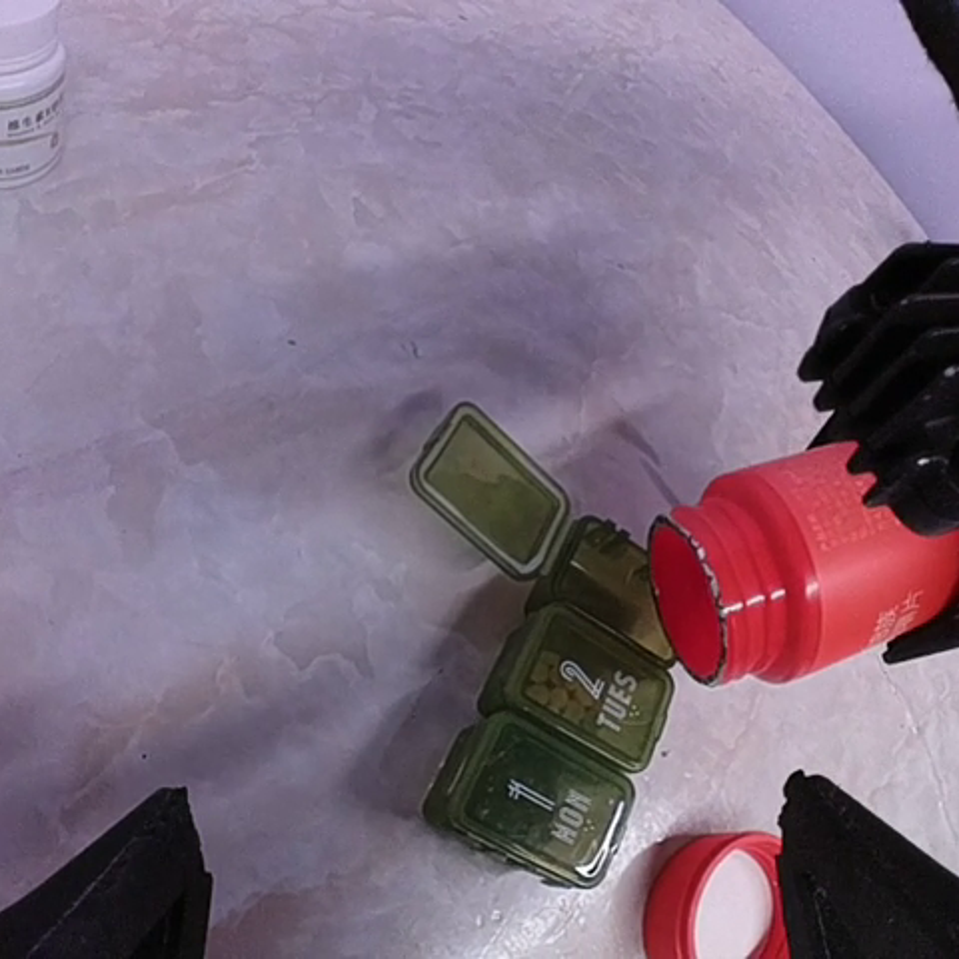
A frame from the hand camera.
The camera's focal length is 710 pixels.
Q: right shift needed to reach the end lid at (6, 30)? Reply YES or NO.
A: NO.
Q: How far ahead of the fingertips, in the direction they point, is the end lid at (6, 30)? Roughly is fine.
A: That'd be 4 in.
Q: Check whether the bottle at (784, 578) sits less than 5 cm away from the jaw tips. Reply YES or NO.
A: NO.
